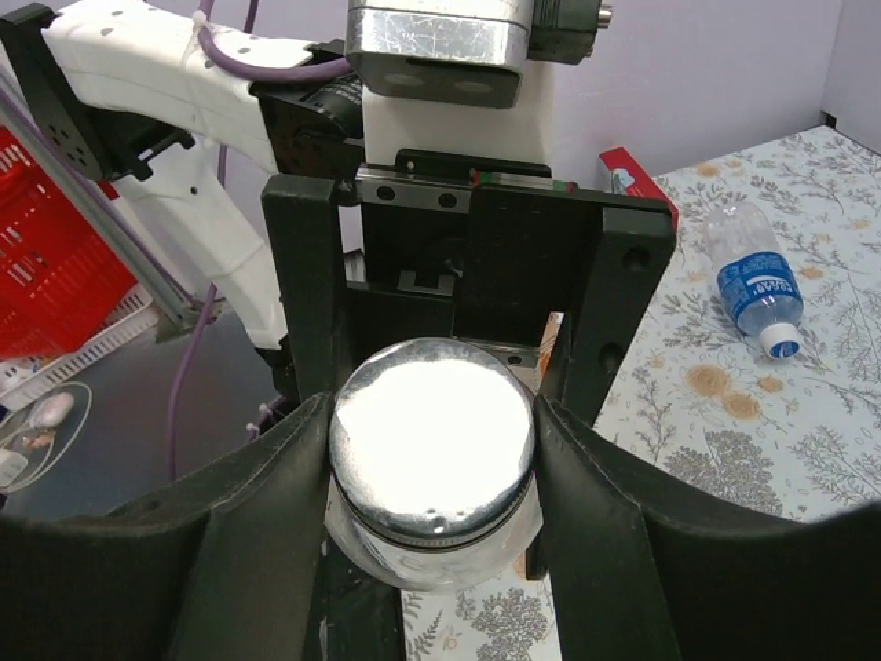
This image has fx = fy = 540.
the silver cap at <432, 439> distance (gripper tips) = 0.022 m
